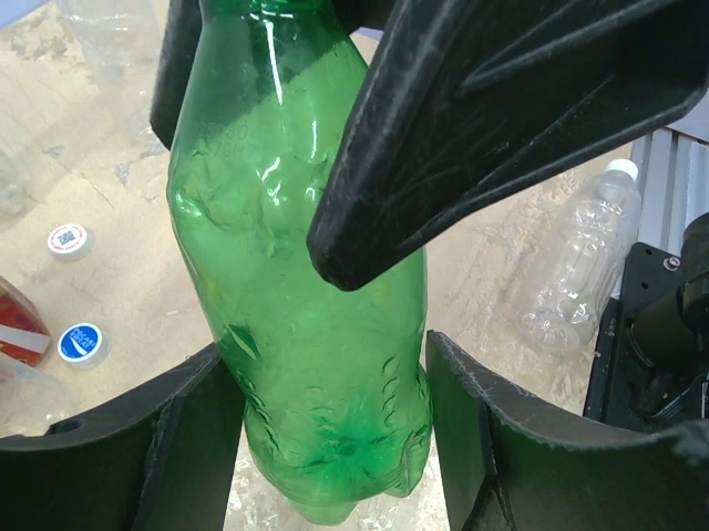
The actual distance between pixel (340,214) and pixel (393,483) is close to 90 millimeters.
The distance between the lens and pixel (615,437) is 60 millimeters.
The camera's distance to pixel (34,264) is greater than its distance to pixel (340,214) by 280 millimeters.
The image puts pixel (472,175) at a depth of 77 millimeters.
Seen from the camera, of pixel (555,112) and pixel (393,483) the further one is pixel (393,483).
